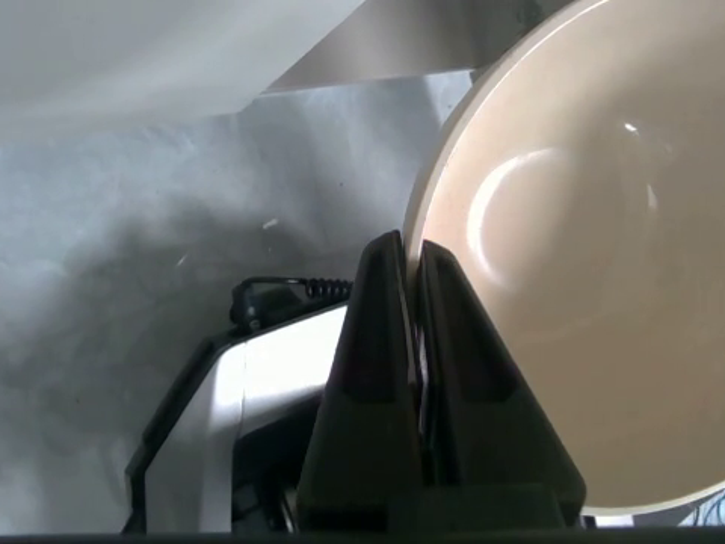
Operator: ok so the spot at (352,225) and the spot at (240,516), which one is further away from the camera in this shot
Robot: the spot at (352,225)
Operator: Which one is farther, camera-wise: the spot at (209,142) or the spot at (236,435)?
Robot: the spot at (209,142)
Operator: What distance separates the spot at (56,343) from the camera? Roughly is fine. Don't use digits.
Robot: sixty-one centimetres
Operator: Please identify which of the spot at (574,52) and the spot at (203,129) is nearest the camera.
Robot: the spot at (574,52)
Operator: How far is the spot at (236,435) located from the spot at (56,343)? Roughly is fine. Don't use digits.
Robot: twenty-eight centimetres
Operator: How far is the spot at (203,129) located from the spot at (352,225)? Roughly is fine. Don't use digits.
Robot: twenty-six centimetres
